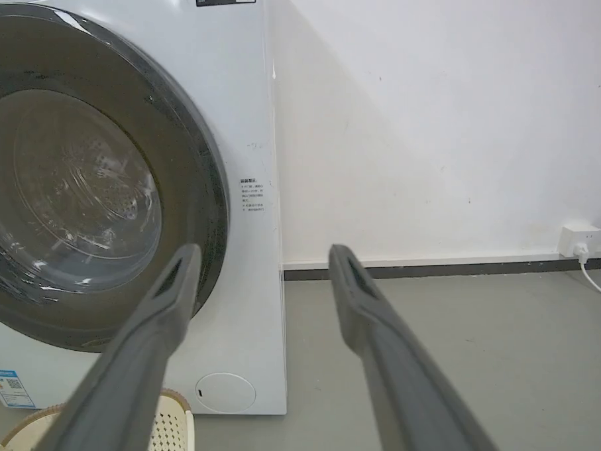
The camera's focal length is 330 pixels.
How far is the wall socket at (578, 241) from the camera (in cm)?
90.1
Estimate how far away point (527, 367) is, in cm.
69.8
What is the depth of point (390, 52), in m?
0.794
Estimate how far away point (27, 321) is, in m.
0.522
